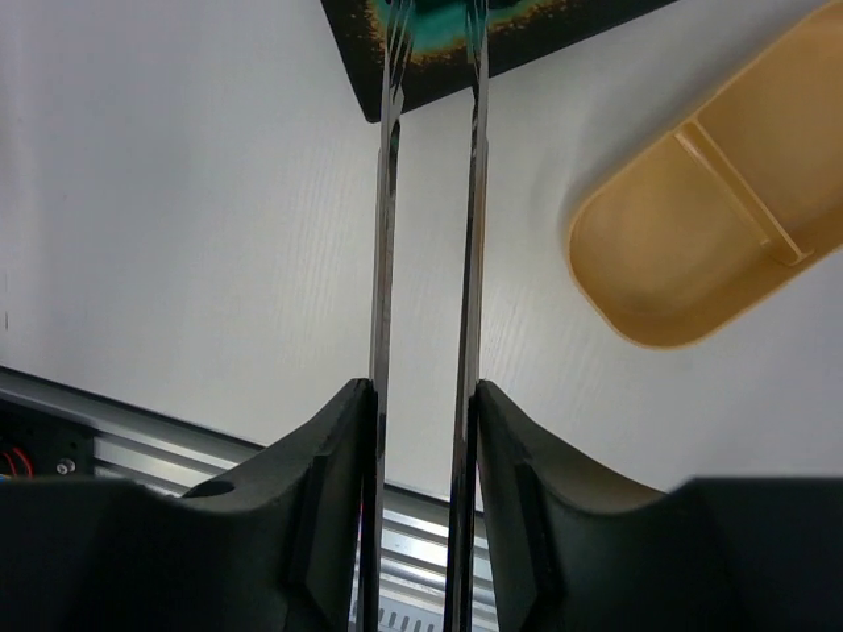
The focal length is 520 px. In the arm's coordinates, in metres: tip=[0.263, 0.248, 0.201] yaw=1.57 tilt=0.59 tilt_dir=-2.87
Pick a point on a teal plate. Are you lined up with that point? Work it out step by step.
Teal plate: pixel (528, 29)
Spot straight below the gripper: (477, 265)
Offset right in the picture ~ 0.026 m
Offset up in the picture ~ 0.128 m
Picture right, in the arm's axes = (cos(yaw), sin(yaw)) = (cos(1.57), sin(1.57)) = (0.001, 1.000)
Picture up, in the arm's axes = (-sin(yaw), cos(yaw)) = (-1.000, 0.001)
Move = offset right * picture right + offset up * picture up = 0.026 * (0.001, 1.000) + 0.128 * (-1.000, 0.001) = (-0.128, 0.026) m
Target = tip + move = (0.263, 0.248) + (-0.128, 0.026) = (0.135, 0.274) m
Distance to move = sqrt((-0.128)**2 + 0.026**2) = 0.131 m
Lined up (within 0.02 m)? 0.131 >= 0.02, so no
